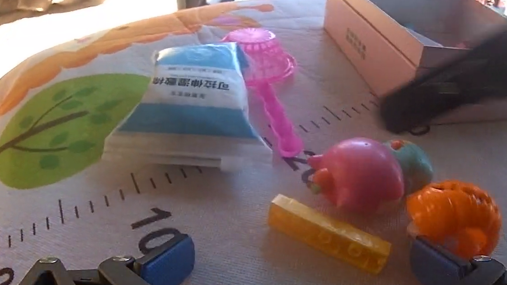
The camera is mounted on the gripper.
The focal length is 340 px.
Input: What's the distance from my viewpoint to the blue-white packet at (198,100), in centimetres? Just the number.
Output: 18.5
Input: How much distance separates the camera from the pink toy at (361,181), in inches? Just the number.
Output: 6.5
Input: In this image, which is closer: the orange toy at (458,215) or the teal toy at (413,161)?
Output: orange toy
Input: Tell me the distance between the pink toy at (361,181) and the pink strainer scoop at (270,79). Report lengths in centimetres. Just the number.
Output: 14.3
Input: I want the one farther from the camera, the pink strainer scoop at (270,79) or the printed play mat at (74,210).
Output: pink strainer scoop
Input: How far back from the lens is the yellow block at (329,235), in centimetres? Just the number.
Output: 15.9
